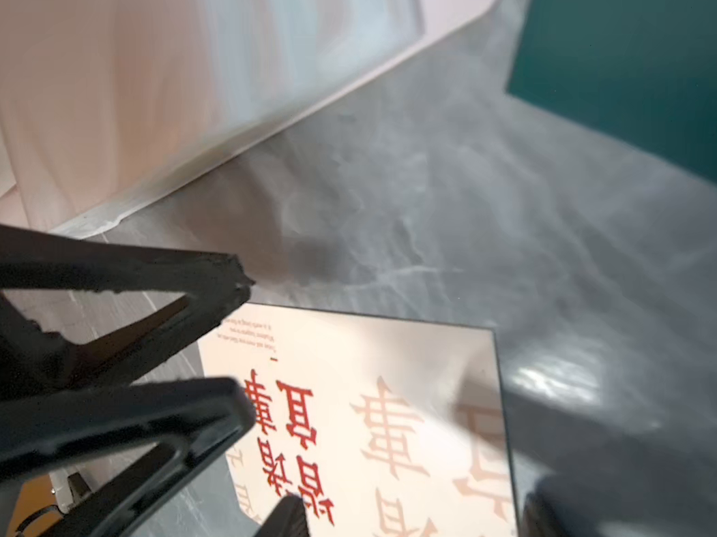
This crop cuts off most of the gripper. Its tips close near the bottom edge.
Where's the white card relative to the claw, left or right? Left
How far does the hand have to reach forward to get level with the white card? About 3 centimetres
